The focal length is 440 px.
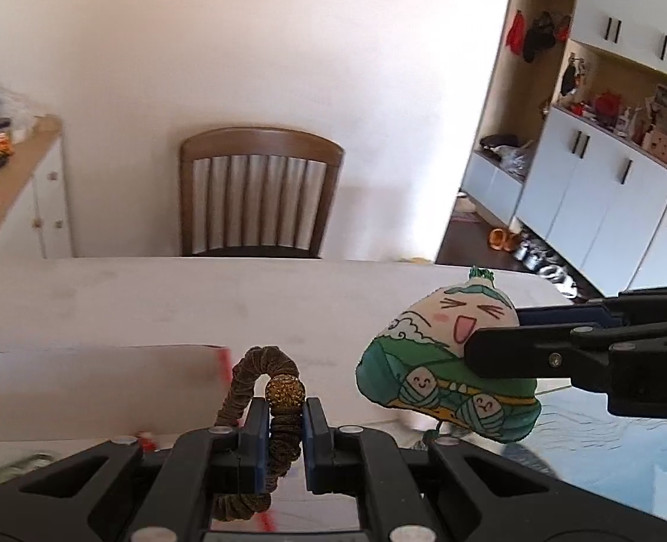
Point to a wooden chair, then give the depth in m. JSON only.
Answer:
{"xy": [260, 194], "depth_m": 1.261}

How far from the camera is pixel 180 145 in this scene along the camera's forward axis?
1047mm

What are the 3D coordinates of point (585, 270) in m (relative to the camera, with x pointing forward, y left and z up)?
(2.301, -1.497, 0.030)

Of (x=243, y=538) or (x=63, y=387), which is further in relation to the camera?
(x=63, y=387)

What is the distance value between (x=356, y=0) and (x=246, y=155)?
0.553m

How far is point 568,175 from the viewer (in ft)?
7.776

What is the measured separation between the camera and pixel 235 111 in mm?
1154

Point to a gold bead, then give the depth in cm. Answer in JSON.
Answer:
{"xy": [287, 392], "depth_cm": 14.6}

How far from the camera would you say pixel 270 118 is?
3.944ft

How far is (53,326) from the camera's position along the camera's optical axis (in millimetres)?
450

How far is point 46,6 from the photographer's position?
31.24 inches

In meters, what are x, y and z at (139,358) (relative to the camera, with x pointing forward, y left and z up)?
(0.316, 0.151, -0.067)

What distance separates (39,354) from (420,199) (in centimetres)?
141.4

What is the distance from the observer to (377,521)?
6.4 centimetres

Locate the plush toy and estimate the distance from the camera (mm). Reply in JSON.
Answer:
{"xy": [442, 364], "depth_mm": 158}

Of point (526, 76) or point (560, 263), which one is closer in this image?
point (560, 263)

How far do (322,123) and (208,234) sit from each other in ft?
1.541

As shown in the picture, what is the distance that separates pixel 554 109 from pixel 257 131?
215.9 cm

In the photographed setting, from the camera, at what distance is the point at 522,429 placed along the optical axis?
15.9cm

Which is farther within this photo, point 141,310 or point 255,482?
point 141,310
